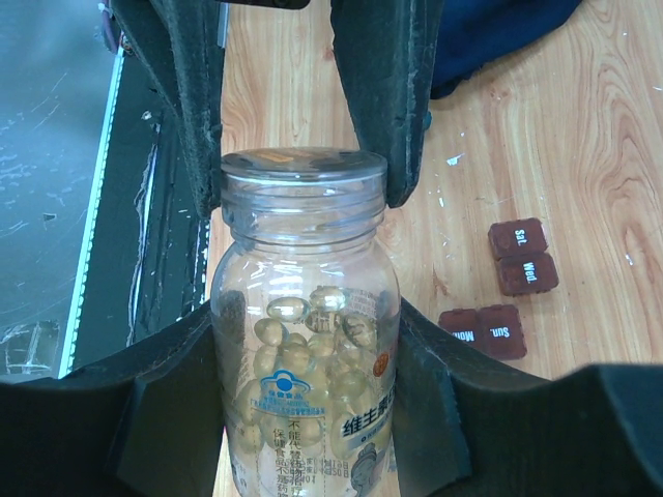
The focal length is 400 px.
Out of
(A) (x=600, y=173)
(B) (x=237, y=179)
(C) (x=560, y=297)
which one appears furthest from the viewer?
(A) (x=600, y=173)

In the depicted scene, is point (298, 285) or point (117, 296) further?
point (117, 296)

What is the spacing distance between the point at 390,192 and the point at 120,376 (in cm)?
6.9

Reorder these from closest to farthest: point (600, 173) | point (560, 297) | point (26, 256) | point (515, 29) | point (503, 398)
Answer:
point (503, 398) < point (560, 297) < point (600, 173) < point (515, 29) < point (26, 256)

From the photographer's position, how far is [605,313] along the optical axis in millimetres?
308

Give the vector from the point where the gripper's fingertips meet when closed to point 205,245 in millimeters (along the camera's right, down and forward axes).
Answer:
(-107, -20, 222)

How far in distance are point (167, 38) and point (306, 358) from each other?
0.094 m

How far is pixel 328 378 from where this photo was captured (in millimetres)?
90

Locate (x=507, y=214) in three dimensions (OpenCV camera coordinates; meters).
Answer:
(0.152, -0.026, 0.341)

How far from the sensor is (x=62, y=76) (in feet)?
1.483

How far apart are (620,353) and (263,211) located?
32.8 cm

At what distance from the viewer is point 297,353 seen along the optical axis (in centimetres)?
8.8

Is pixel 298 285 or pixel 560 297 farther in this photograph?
pixel 560 297

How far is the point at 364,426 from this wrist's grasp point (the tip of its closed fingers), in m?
0.058

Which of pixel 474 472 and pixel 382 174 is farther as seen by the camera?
pixel 382 174

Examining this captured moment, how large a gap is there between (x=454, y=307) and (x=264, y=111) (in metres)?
0.261

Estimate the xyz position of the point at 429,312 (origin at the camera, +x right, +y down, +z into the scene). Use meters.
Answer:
(0.082, 0.054, 0.326)

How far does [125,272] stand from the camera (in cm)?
37.1

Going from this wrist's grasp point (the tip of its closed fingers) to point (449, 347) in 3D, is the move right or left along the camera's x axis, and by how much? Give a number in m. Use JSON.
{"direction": "right", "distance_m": 0.033}

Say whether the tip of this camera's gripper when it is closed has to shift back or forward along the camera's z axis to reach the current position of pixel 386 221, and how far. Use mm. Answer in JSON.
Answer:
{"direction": "forward", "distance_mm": 205}

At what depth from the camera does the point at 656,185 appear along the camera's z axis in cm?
33.1

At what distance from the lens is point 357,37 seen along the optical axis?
0.349 ft

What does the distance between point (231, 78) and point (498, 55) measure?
0.264 m

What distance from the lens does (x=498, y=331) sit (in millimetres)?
293

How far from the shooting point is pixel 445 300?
32.7 centimetres

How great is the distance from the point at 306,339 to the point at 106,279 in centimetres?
34.9

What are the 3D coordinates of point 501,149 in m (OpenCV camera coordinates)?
(0.155, -0.086, 0.359)
